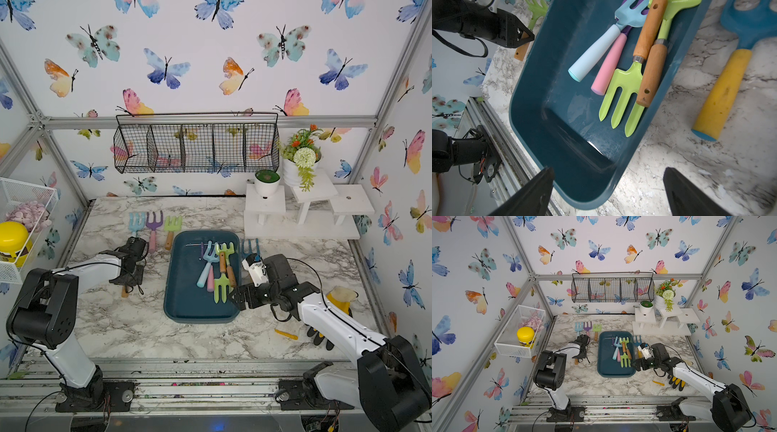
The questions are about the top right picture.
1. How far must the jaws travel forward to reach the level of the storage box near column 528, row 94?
That'd be 17.3 centimeters.
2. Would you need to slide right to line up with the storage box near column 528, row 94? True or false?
False.
